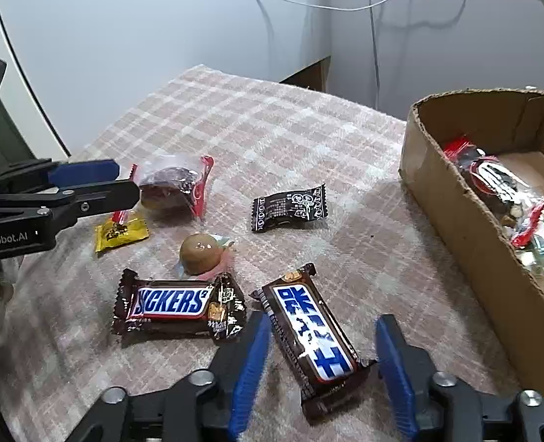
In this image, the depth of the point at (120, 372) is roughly 15.2 centimeters.
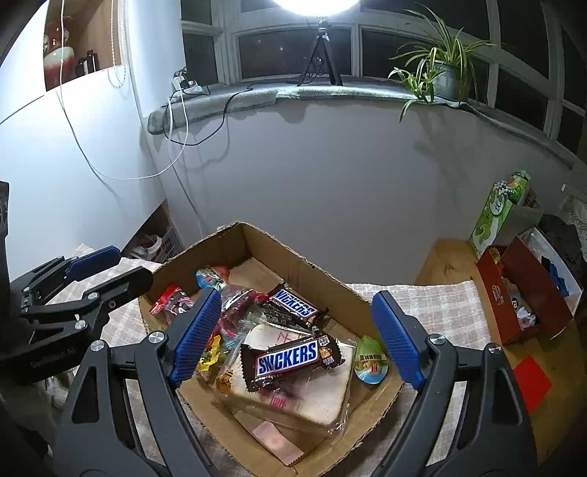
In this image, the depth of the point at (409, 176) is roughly 54.2 centimeters.
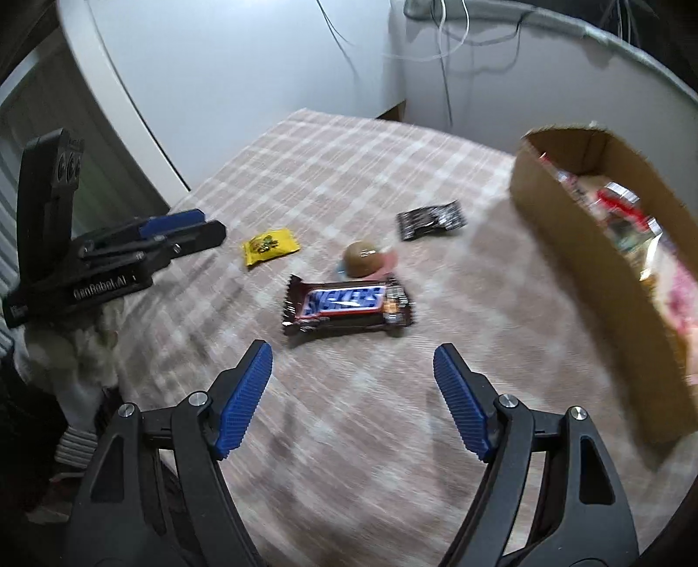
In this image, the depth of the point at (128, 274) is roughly 10.1 centimeters.
